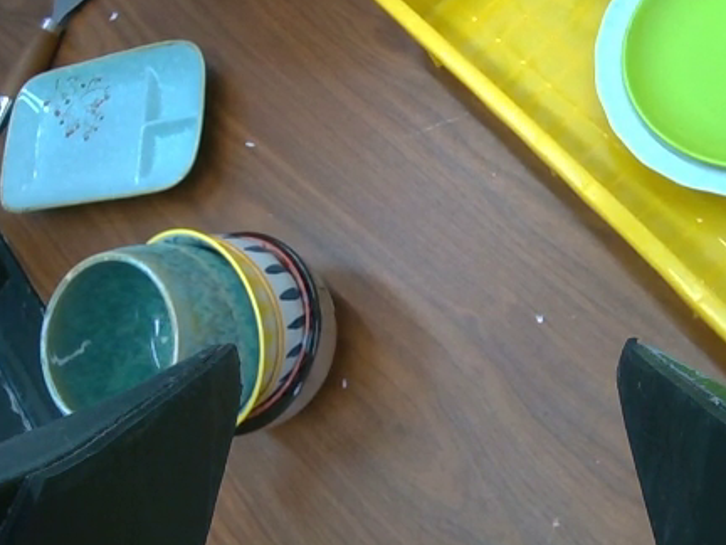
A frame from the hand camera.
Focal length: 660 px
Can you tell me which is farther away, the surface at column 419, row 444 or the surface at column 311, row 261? The surface at column 311, row 261
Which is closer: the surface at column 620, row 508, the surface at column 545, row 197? The surface at column 620, row 508
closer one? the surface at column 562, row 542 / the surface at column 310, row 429 The surface at column 562, row 542
